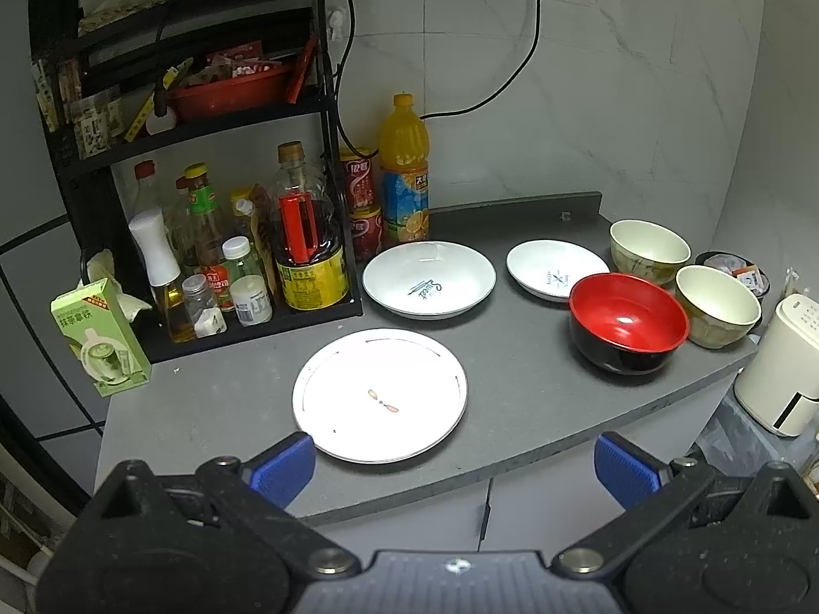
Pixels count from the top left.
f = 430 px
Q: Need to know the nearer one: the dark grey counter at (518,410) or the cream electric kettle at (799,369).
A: The nearer one is the dark grey counter.
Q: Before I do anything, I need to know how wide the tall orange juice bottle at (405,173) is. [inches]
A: I'd estimate 2.9 in.
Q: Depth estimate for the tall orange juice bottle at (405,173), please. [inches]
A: Roughly 24.7 in from the viewpoint.
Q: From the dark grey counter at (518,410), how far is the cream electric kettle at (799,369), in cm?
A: My estimate is 61.7 cm.
